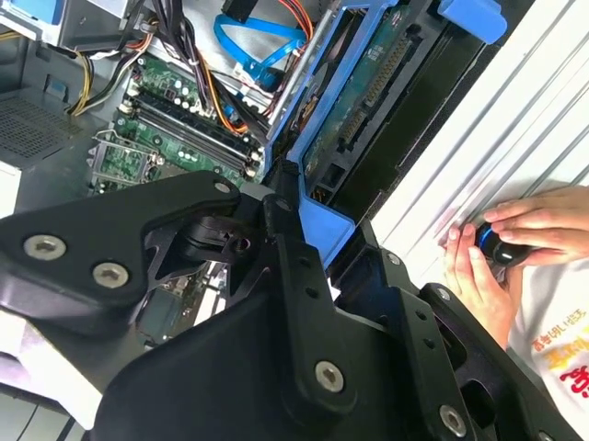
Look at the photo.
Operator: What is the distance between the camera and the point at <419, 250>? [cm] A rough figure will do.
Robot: 50 cm
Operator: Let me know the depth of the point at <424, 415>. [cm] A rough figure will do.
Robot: 6 cm
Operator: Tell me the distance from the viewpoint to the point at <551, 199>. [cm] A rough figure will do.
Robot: 41 cm
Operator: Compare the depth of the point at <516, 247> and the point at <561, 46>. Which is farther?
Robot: the point at <516, 247>
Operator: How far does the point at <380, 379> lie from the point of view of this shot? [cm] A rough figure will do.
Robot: 8 cm
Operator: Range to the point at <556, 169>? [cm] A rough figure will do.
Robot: 44 cm
